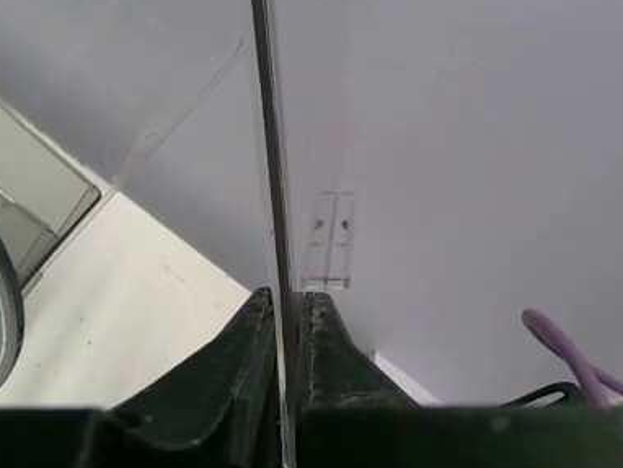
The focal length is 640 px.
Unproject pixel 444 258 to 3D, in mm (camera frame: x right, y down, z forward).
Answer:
(156, 29, 751)

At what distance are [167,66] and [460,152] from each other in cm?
31.6

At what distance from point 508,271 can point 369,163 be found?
215 mm

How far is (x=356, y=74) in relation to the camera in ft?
2.09

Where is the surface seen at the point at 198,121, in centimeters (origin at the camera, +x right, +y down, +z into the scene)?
(-12.1, -12.0, 68.3)

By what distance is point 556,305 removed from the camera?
77.0 centimetres

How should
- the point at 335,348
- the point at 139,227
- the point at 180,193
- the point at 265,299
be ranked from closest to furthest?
the point at 335,348
the point at 265,299
the point at 139,227
the point at 180,193

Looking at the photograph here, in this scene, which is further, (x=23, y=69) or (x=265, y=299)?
(x=23, y=69)

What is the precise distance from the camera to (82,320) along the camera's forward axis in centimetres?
53.7

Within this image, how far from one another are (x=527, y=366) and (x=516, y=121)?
1.150ft

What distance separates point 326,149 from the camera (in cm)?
68.6

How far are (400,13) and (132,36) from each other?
0.27 metres

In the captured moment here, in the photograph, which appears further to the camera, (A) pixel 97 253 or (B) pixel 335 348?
(A) pixel 97 253

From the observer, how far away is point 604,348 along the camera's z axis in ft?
2.63

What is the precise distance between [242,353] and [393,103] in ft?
1.89

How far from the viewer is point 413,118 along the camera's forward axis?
2.157 feet

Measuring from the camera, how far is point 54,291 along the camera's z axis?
53.5 centimetres

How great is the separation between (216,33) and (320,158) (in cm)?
16.8

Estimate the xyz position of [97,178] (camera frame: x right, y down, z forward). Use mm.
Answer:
(-231, -60, 691)

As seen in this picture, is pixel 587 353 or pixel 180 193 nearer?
pixel 180 193

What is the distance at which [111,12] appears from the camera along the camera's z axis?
626 mm

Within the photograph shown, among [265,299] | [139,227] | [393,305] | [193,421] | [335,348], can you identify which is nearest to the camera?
[193,421]

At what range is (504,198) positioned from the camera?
695 mm
